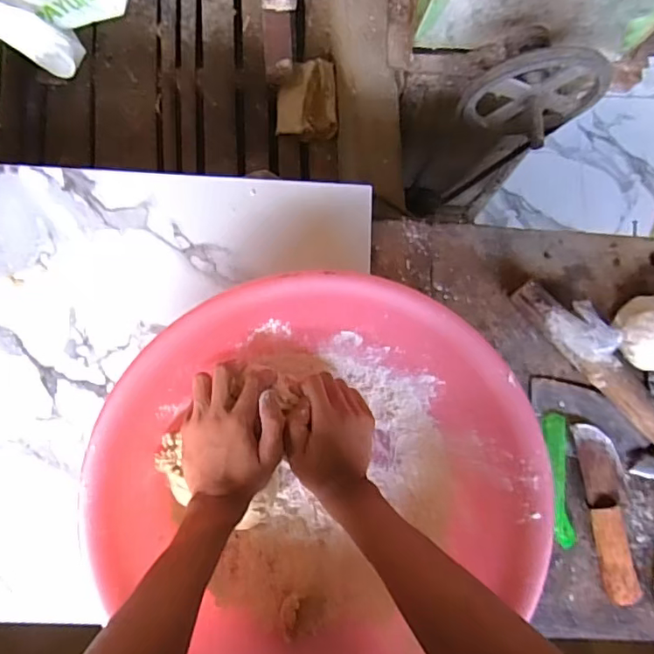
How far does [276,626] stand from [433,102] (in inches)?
33.12

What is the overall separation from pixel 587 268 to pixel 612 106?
51.98 inches

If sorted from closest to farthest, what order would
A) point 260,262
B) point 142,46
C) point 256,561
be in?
1. point 256,561
2. point 260,262
3. point 142,46

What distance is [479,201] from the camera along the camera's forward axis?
4.338 feet

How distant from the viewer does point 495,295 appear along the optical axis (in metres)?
0.674

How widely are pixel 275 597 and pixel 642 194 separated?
1650 mm

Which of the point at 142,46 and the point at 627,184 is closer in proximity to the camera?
the point at 142,46

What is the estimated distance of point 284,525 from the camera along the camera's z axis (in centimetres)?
57.4

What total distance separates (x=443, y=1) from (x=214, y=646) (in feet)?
2.779

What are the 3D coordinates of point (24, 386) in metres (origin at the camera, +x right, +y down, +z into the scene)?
(-0.331, 0.066, 0.571)

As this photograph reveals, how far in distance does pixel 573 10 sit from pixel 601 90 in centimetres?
11.7

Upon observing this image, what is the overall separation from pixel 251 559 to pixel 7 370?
0.334m

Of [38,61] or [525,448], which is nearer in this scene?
[525,448]

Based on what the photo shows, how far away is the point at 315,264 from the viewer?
620 mm

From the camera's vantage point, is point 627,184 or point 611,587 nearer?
point 611,587

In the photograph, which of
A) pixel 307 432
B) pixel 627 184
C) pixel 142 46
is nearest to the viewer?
pixel 307 432

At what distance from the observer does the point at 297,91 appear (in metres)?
1.044

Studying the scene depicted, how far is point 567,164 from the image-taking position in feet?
5.501

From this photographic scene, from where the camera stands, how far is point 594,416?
0.656 metres

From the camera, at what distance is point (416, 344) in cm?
55.5

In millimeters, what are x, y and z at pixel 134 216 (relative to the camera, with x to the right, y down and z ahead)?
(-222, -125, 618)

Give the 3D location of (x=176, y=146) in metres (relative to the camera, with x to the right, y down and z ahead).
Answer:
(-0.292, -0.343, 1.050)

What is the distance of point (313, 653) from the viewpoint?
52.1 cm
